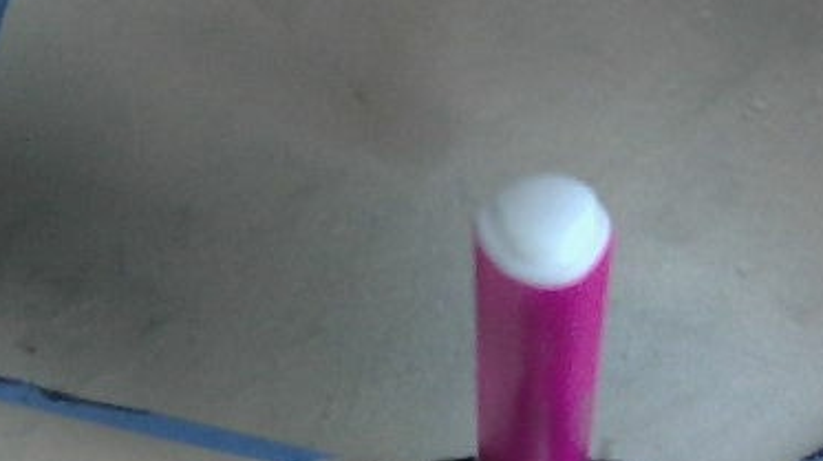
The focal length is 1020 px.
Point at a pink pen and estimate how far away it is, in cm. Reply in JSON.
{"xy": [546, 234], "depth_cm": 10.6}
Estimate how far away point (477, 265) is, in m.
0.113
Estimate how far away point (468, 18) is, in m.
0.178
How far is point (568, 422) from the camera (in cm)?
12.4
